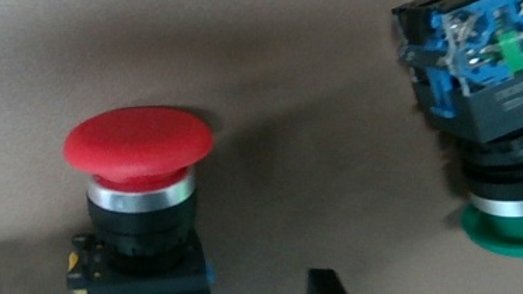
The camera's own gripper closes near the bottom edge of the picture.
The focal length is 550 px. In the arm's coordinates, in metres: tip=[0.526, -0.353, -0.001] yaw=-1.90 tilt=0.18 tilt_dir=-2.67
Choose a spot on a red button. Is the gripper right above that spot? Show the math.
Red button: pixel (138, 155)
Going straight down, the gripper lands at: (152, 282)
Error right in the picture ≈ -0.003 m
Error up in the picture ≈ 0.046 m
Picture right, in the arm's axes = (cos(yaw), sin(yaw)) = (cos(-1.90), sin(-1.90)) = (-0.323, -0.946)
Picture up, in the arm's axes = (-sin(yaw), cos(yaw)) = (0.946, -0.323)
Move = error right * picture right + error up * picture up = -0.003 * (-0.323, -0.946) + 0.046 * (0.946, -0.323) = (0.044, -0.012) m
Target = tip + move = (0.526, -0.353) + (0.044, -0.012) = (0.570, -0.365) m
Distance to move = sqrt(0.044^2 + (-0.012)^2) = 0.046 m
Lined up (within 0.02 m)? 0.046 >= 0.02, so no
